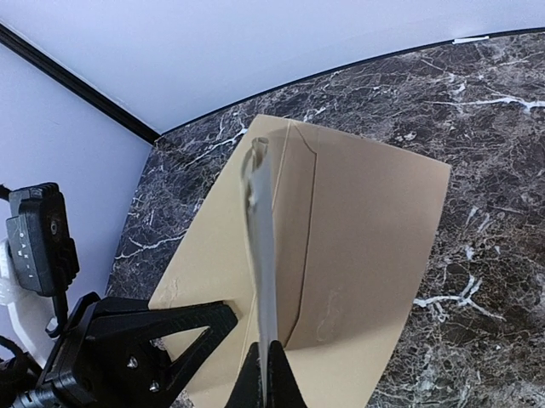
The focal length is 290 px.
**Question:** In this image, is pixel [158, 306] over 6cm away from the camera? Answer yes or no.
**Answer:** yes

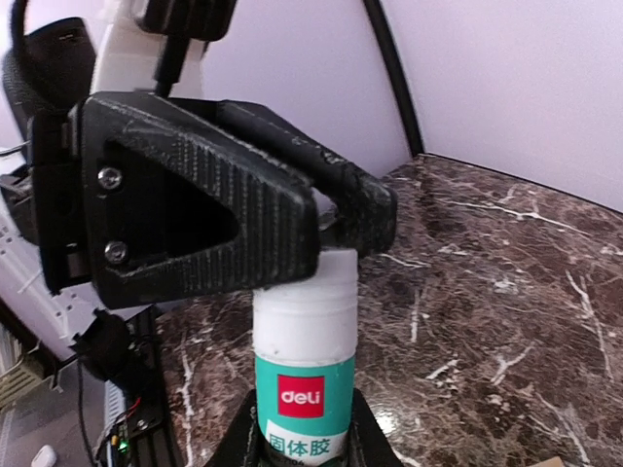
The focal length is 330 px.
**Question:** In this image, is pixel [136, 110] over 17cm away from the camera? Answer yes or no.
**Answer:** no

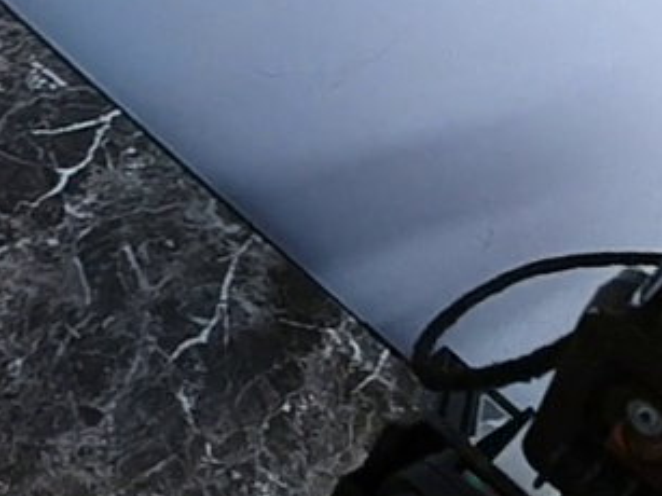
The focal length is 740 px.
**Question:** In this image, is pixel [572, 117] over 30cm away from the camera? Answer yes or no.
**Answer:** yes

